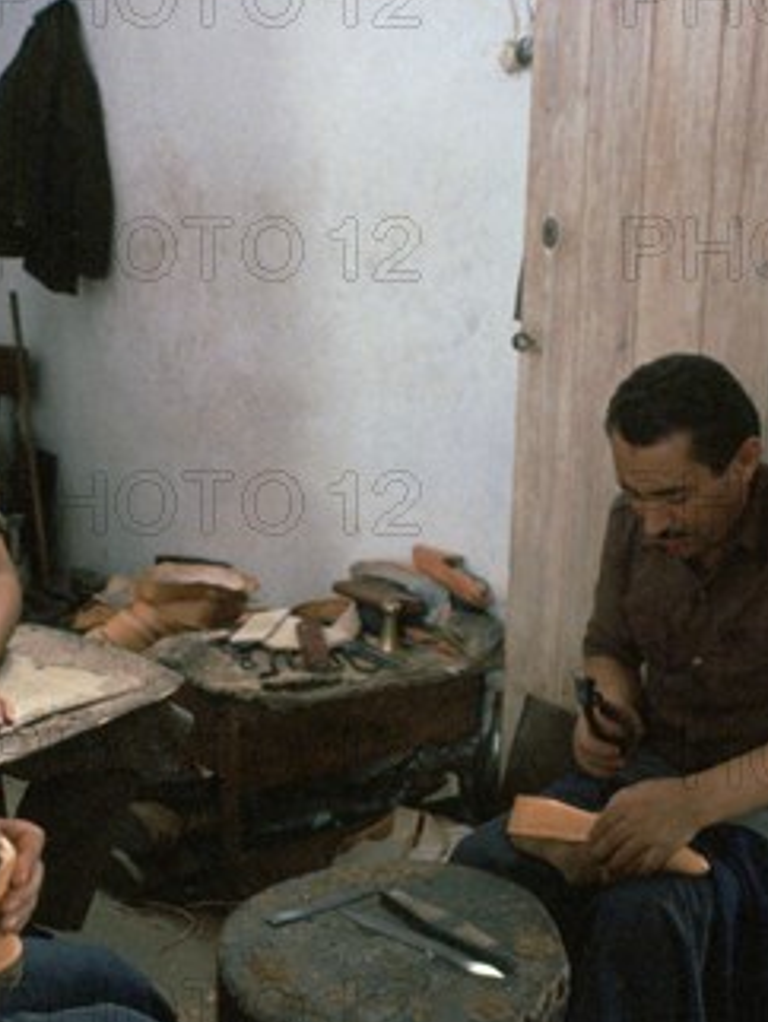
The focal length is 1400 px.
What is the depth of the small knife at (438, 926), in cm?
231.4
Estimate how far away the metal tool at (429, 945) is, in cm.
227.6
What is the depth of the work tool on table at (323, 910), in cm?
238.5
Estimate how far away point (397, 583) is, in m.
4.559
